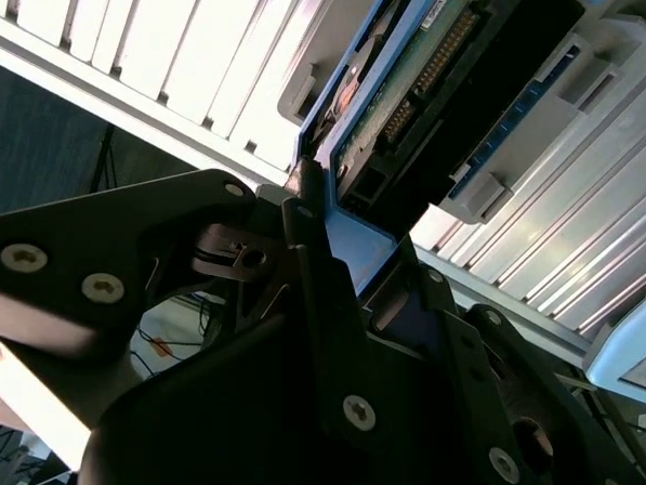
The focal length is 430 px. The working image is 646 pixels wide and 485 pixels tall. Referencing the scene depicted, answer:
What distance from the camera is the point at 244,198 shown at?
107mm

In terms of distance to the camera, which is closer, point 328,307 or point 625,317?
point 328,307

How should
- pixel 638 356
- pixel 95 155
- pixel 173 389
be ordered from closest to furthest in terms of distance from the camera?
pixel 173 389 → pixel 638 356 → pixel 95 155

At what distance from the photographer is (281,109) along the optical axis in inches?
13.31

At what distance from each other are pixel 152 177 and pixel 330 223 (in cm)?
126.2

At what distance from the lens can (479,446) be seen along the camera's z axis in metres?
0.071

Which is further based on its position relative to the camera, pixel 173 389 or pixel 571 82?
pixel 571 82

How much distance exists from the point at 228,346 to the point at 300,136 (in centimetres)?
17.4

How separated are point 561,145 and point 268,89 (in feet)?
0.806

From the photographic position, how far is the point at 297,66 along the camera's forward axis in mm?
323

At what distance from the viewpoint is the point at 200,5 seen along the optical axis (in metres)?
0.306

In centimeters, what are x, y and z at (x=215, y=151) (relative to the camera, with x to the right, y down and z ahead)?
(-9.2, -7.9, 36.6)

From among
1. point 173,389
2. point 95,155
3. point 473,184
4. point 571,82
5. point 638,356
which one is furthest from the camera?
point 95,155

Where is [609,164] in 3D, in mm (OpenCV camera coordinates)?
(244, -67, 366)

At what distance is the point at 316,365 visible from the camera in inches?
2.74

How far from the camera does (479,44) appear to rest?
4.19 inches

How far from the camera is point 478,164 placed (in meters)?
0.335

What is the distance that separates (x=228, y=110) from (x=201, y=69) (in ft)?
0.121

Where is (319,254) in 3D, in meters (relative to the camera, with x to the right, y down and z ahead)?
(-0.001, 0.003, 0.096)

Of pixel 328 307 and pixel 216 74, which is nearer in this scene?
pixel 328 307

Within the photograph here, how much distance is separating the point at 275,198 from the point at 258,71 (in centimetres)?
24.2

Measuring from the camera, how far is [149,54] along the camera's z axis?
1.064ft

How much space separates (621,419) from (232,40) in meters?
1.755
